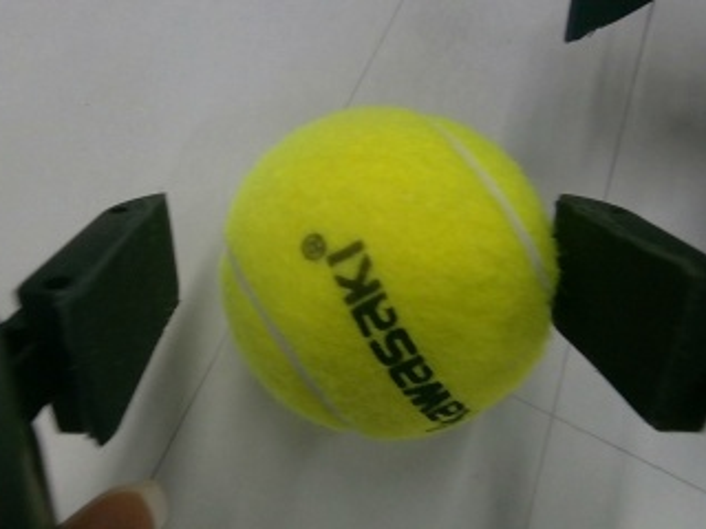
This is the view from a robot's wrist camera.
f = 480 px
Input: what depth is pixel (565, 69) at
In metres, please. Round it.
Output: Pixel (565, 69) sits about 0.19 m away.
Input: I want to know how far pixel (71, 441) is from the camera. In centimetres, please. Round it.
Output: About 10 cm.
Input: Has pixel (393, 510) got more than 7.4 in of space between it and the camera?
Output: No
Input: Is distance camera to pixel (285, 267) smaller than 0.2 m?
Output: Yes
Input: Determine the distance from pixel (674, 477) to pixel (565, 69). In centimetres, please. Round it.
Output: ~14 cm
